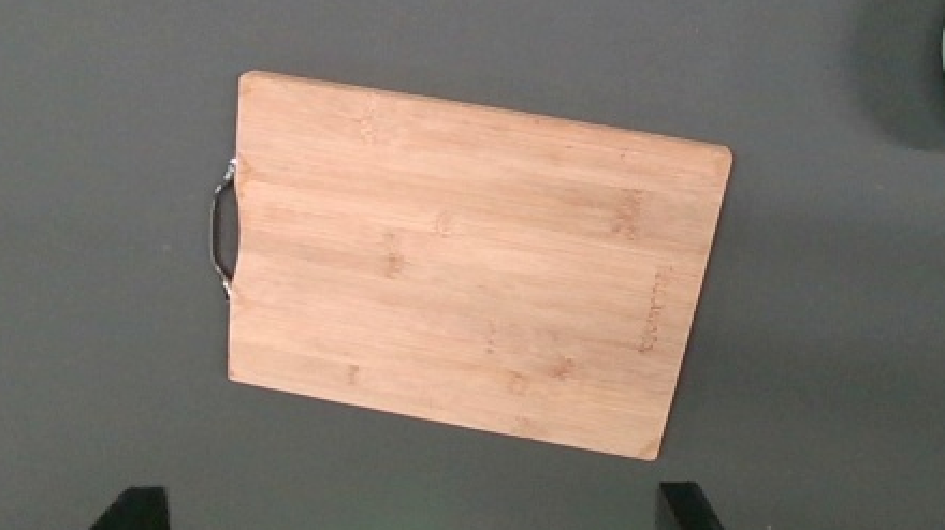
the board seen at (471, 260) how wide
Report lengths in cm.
32.6 cm, roughly.
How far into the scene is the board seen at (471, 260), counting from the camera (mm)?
Roughly 580 mm from the viewpoint.
